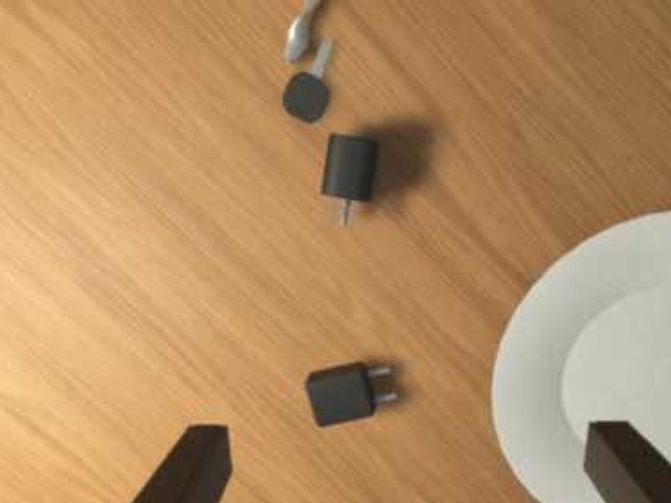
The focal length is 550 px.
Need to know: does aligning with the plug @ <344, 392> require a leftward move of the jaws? yep
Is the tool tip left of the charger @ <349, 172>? nope
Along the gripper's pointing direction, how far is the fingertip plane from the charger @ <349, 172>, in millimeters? 230 millimeters along the approach axis.
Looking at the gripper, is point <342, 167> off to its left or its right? My answer: left.
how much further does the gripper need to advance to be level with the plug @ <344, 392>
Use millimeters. Still 237 millimeters.
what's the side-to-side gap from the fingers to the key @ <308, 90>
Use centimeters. Close to 4.5 centimeters to the left.
